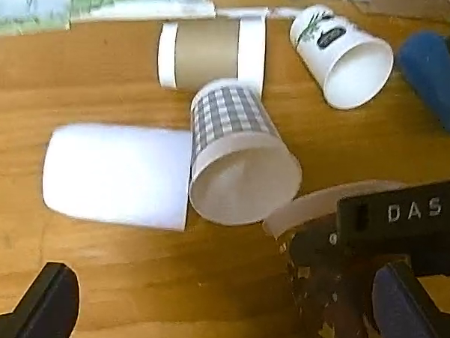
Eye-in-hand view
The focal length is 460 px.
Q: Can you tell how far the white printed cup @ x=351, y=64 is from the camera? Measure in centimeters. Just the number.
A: 38.9
